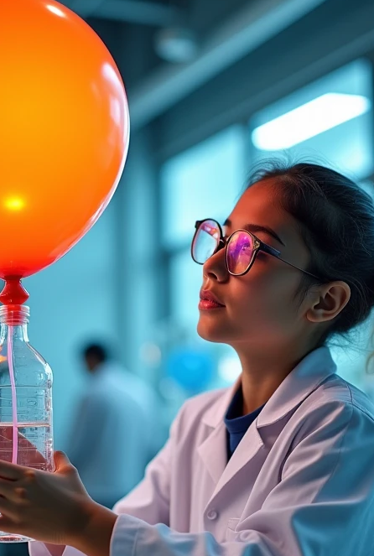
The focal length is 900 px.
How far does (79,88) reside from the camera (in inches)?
45.7

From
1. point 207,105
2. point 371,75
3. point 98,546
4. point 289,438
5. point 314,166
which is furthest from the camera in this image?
point 207,105

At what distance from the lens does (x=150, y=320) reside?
23.3 ft

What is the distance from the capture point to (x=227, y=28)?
539 centimetres

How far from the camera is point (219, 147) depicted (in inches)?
254

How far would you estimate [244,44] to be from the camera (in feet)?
18.1

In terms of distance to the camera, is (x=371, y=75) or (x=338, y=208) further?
(x=371, y=75)

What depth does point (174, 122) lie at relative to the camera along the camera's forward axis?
6942mm

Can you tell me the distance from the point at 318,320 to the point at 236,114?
15.5 feet

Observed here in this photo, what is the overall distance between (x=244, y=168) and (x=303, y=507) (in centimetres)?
507

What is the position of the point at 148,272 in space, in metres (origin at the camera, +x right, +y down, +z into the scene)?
(-0.31, -0.04, 7.17)

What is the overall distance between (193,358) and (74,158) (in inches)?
180

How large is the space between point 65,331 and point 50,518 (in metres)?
5.94

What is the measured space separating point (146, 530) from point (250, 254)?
51cm

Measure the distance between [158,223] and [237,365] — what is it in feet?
5.63

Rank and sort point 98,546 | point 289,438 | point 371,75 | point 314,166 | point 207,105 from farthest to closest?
point 207,105 → point 371,75 → point 314,166 → point 289,438 → point 98,546

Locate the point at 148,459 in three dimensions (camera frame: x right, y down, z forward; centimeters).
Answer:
(-24, 113, 553)

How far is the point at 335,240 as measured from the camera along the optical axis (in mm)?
1479

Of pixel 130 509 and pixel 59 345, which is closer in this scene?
pixel 130 509

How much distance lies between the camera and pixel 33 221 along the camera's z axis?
3.83 ft

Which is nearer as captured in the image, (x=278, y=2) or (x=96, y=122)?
(x=96, y=122)

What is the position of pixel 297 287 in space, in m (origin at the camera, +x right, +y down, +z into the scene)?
(0.18, 0.01, 1.44)

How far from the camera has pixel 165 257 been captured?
705 centimetres
